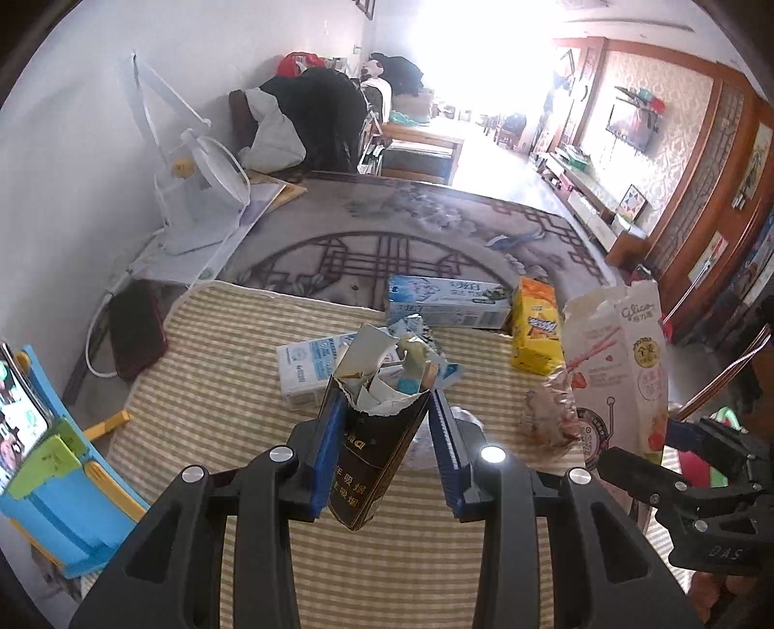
Query: Is the long toothpaste box more than 30 mm wide, edge to edge? Reply YES or NO.
Result: YES
Query: Camera-to-blue-white carton range?
Result: Roughly 258 mm
Query: From where the camera stands, is the patterned tabletop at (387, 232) or the long toothpaste box closer?
Result: The long toothpaste box
Query: Which is closer: the striped mat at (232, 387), the torn black cigarette pack?
Result: The torn black cigarette pack
Query: Please give distance of the white desk fan at (202, 199) from the patterned tabletop.
Result: Roughly 317 mm
